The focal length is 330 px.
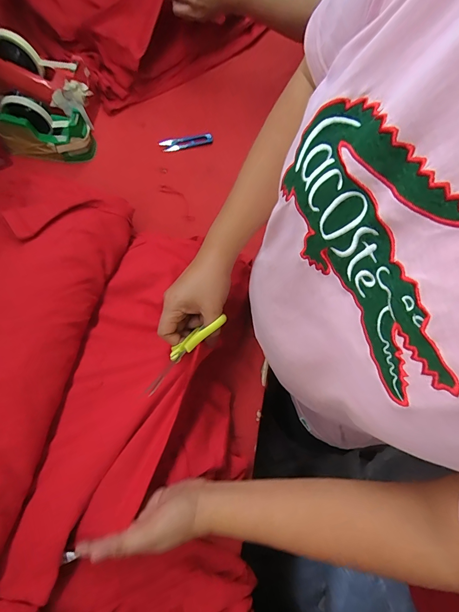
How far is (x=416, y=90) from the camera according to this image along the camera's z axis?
18.6cm

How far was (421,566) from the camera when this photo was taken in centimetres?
26.9

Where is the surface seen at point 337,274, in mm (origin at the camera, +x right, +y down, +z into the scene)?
(80, -22, 253)

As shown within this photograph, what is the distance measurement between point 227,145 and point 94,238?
0.531 metres

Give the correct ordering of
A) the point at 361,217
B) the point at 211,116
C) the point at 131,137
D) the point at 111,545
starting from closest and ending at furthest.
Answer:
the point at 361,217, the point at 111,545, the point at 131,137, the point at 211,116

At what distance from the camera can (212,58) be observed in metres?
0.764

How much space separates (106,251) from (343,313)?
1.256 ft

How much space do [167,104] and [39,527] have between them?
808 mm

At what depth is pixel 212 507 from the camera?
13.54 inches

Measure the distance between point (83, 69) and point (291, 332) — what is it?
2.048ft

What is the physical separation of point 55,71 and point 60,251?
1.218ft

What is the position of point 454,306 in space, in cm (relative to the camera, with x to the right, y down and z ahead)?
(11.8, 0.1, 18.3)

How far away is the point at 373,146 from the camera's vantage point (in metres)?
0.208

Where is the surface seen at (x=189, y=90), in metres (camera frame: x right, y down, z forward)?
(-0.089, -0.464, 0.764)

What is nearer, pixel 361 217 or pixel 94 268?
pixel 361 217

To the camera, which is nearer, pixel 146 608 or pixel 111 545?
pixel 111 545

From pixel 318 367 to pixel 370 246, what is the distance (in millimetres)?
122

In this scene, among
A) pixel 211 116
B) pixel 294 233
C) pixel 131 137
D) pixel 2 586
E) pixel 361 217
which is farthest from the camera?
pixel 211 116

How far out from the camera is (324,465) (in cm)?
94.3

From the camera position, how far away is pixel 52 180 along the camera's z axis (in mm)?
537

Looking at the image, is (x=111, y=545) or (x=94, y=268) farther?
(x=94, y=268)

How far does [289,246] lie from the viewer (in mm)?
296

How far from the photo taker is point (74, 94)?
61.0 centimetres
